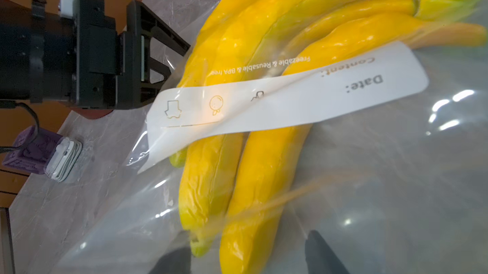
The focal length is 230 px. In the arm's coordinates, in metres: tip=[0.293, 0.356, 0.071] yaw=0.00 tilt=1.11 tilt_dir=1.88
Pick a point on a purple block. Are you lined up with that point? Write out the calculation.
Purple block: pixel (29, 151)
Going straight down, the gripper lands at: (300, 250)
Offset right in the image ~ -0.422 m
Offset up in the image ~ 0.136 m
Image right, in the arm's axes = (cos(yaw), sin(yaw)) = (cos(0.00), sin(0.00)) = (1.000, 0.000)
Image up, in the arm's axes = (-sin(yaw), cos(yaw)) = (0.000, 1.000)
Move = offset right * image right + offset up * image up = -0.422 * (1.000, 0.000) + 0.136 * (0.000, 1.000) = (-0.422, 0.136) m
Goal = tip + move = (0.293, 0.356) + (-0.422, 0.136) = (-0.129, 0.492) m
Length of the move = sqrt((-0.422)**2 + 0.136**2) = 0.443 m
Lined up (within 0.02 m)? 0.443 >= 0.02, so no
